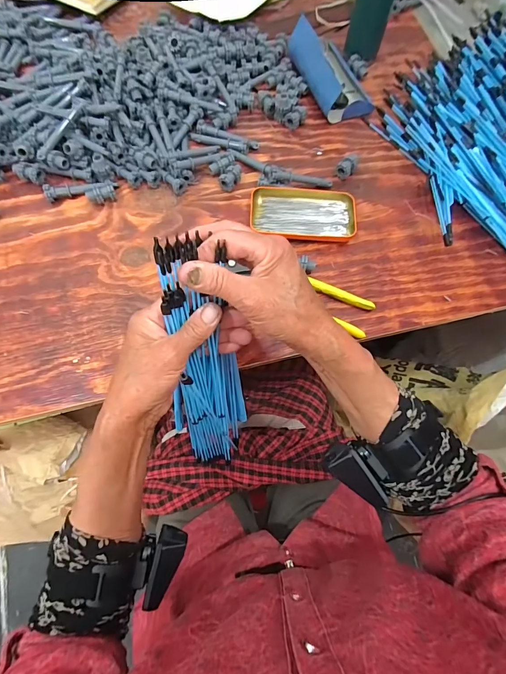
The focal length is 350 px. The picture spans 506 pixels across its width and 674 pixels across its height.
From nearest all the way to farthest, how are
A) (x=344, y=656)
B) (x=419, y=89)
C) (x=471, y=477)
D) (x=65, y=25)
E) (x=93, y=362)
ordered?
(x=344, y=656) → (x=471, y=477) → (x=93, y=362) → (x=419, y=89) → (x=65, y=25)

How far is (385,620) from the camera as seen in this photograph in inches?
9.15

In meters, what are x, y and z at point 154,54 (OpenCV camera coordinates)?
(-0.160, -0.461, 0.577)

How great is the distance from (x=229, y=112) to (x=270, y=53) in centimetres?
16.7

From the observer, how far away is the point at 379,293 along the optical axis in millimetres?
466

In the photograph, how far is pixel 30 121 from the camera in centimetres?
51.4

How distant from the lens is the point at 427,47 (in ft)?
2.216

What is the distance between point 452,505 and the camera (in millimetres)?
296

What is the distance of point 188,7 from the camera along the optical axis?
2.097ft

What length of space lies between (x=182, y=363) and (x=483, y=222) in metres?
0.475

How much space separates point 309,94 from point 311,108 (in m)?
0.027

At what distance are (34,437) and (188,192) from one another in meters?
0.505

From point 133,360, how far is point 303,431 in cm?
39.0

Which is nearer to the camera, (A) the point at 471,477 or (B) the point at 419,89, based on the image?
(A) the point at 471,477

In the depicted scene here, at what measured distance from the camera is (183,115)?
1.764ft

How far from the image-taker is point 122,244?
0.477 meters

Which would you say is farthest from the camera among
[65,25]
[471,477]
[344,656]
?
[65,25]

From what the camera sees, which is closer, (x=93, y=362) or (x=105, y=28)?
(x=93, y=362)

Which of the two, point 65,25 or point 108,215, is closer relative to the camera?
point 108,215

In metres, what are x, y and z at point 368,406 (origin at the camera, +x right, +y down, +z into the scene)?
(0.101, 0.061, 0.301)

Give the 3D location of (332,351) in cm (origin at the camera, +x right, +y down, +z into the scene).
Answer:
(6.4, 1.2, 27.8)

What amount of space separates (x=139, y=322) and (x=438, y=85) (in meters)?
0.599

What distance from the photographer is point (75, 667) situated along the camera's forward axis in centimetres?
23.8
